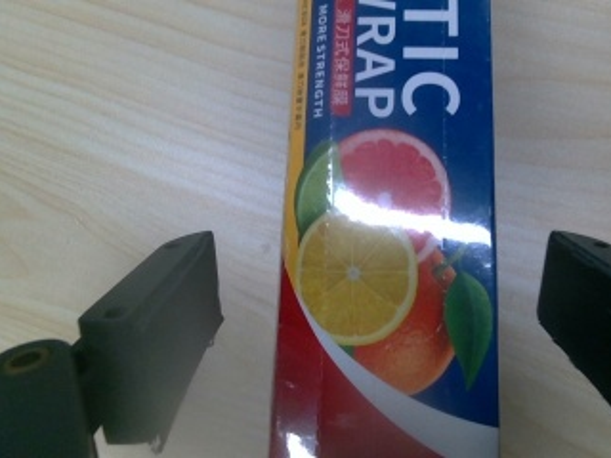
farthest of point (151, 413) and point (214, 397) = Point (214, 397)
more distant: point (520, 130) or point (203, 266) = Point (520, 130)
point (430, 409) camera depth = 8.8 centimetres
point (268, 42) → point (430, 409) length = 14.6 centimetres
